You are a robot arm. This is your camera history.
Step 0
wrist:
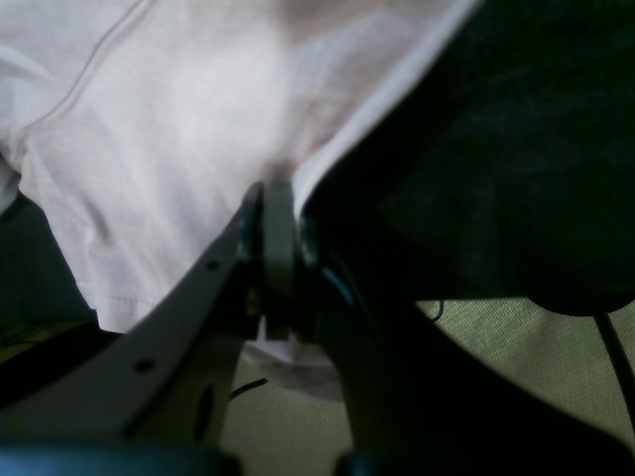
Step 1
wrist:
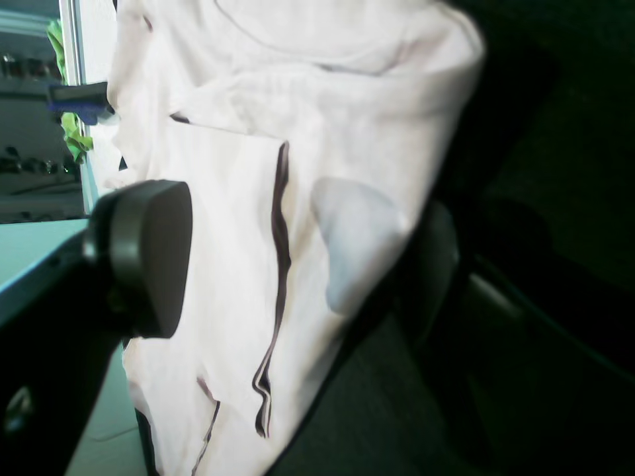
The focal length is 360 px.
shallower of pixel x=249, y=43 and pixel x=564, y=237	Pixel x=564, y=237
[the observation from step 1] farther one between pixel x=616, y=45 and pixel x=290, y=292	Pixel x=290, y=292
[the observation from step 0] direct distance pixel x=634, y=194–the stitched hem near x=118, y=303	172 mm
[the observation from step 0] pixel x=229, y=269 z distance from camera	82 mm
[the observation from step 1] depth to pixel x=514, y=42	86 mm
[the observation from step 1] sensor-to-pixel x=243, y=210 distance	194 mm
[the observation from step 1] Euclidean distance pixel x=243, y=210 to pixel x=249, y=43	83 mm
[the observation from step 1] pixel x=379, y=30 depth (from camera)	115 mm
